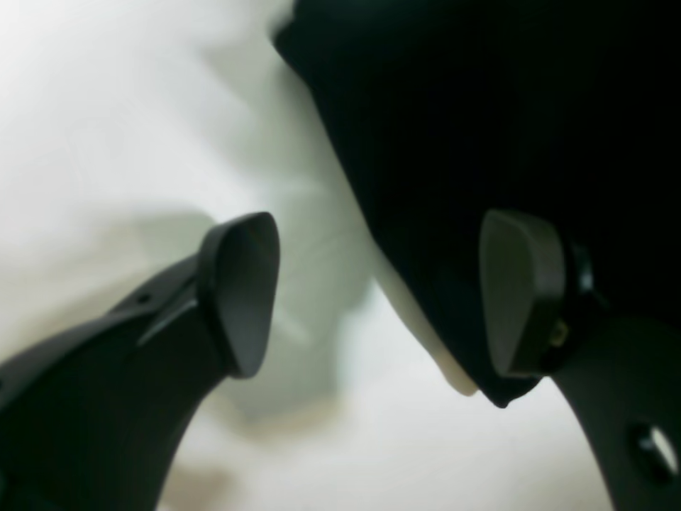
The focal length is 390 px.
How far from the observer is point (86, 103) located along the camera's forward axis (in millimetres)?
162

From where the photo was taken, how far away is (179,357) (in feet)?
0.256

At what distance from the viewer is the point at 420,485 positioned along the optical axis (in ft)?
0.512

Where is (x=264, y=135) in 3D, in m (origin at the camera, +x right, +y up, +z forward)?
(-0.031, 0.050, 0.166)

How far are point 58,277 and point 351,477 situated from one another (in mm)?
134

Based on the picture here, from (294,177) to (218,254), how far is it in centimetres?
8.8

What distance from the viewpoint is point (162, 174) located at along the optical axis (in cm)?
16.2

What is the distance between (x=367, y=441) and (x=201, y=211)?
0.374 ft

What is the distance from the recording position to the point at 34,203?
157 mm

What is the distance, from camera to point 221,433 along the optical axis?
0.152m

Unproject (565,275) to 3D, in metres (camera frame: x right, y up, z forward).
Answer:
(0.044, -0.004, 0.071)

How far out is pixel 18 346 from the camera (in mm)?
150

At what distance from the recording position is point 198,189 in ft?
0.532

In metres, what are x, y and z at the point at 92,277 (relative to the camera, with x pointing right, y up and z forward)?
(-0.091, -0.008, 0.155)

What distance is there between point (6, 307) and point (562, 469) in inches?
9.07

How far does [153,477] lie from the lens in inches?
2.94

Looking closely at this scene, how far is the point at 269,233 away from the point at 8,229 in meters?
0.109

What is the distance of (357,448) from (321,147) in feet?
0.410
